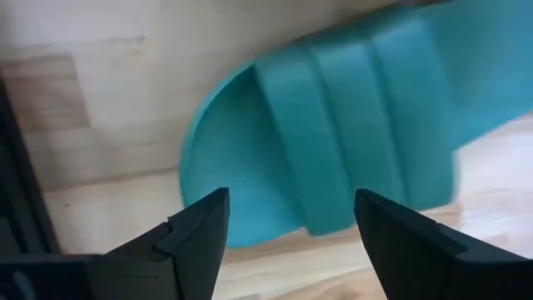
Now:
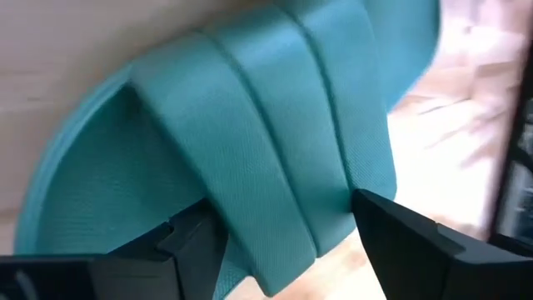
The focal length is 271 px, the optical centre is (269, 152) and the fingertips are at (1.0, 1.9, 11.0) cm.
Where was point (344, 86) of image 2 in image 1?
[402, 97]
